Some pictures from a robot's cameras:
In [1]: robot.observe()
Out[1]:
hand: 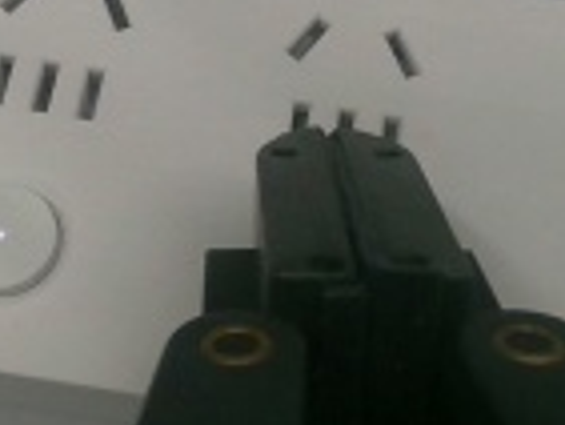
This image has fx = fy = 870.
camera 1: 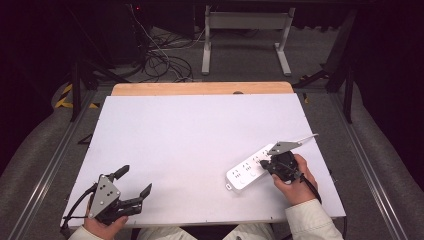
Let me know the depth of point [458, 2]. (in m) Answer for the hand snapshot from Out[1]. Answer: approx. 0.129 m
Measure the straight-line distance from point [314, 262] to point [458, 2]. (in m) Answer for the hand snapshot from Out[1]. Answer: approx. 0.070 m
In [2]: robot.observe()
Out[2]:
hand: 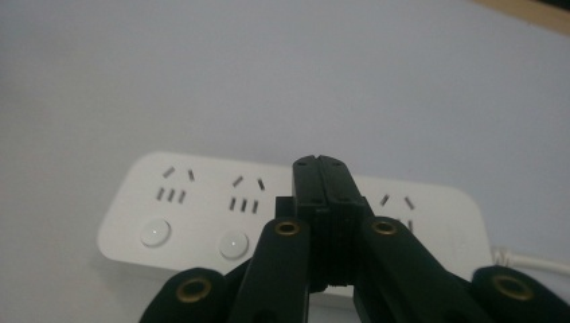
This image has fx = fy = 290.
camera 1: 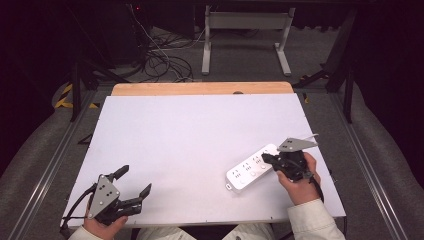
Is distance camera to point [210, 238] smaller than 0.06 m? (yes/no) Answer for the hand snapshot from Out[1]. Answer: no
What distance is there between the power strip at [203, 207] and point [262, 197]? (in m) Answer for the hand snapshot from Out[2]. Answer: approx. 0.033 m
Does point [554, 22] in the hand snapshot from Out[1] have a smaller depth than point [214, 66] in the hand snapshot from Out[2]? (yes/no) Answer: yes
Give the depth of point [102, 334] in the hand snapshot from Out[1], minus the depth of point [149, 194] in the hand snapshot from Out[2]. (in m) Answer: -0.056 m
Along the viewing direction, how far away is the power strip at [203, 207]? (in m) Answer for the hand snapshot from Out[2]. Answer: approx. 0.160 m
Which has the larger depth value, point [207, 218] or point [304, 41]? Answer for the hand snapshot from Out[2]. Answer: point [304, 41]
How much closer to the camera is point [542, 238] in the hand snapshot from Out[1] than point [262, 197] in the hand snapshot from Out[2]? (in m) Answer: 0.045 m
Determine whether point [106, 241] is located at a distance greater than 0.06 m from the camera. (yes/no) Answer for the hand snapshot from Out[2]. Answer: yes
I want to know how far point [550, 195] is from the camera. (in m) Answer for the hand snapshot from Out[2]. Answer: approx. 0.203 m
